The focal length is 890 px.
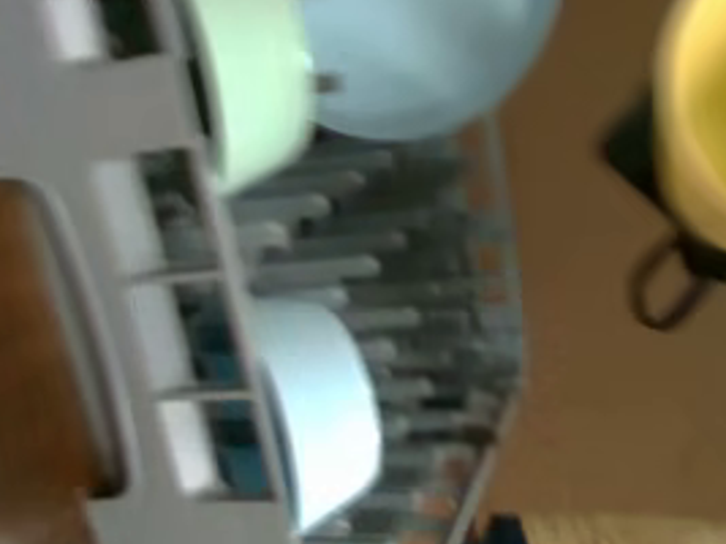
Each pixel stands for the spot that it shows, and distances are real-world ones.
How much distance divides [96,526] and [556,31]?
0.61 m

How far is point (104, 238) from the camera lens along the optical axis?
1.154 ft

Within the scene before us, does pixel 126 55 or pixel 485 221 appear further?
pixel 485 221

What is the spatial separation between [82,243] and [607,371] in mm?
641

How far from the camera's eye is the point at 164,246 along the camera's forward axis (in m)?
0.35

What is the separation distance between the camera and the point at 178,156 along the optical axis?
0.34m

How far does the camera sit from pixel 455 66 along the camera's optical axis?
1.632 feet

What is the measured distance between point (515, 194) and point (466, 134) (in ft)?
0.35

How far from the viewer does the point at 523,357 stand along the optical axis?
2.711 ft

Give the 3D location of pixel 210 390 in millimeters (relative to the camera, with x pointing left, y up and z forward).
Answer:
(62, -48, 361)

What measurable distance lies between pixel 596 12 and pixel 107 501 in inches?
24.30

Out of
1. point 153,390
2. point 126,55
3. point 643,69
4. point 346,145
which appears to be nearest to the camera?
point 126,55

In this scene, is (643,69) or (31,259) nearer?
(31,259)

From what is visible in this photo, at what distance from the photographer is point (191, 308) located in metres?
0.36

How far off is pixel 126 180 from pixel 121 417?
104mm

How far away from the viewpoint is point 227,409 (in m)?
0.37

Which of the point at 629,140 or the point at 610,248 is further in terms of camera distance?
the point at 610,248

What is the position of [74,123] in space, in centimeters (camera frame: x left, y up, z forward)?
(10.9, 5.6, 34.0)

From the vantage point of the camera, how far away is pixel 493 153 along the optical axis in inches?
31.19

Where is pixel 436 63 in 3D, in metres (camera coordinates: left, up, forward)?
(-0.042, 0.117, 0.496)

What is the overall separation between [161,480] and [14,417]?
0.07 meters

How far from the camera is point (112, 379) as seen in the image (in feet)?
1.22

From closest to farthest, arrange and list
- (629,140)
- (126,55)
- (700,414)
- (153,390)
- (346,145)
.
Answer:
(629,140)
(126,55)
(153,390)
(346,145)
(700,414)
